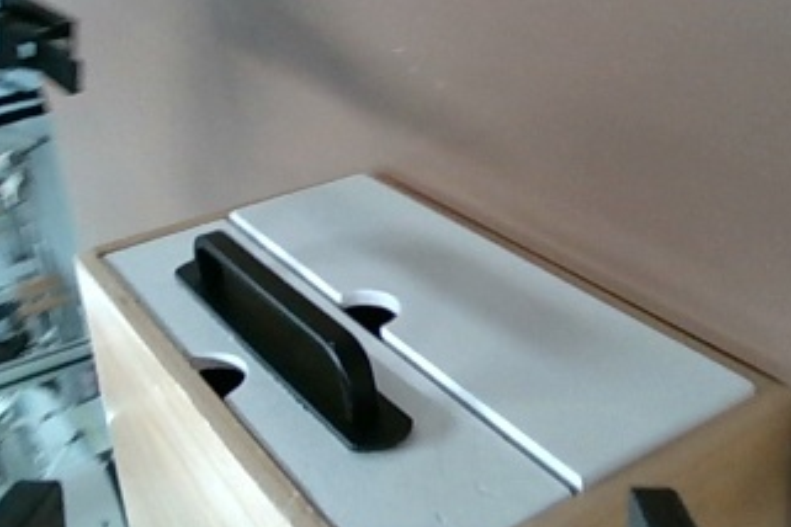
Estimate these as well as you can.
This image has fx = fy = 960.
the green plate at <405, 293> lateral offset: Can't see any green plate.
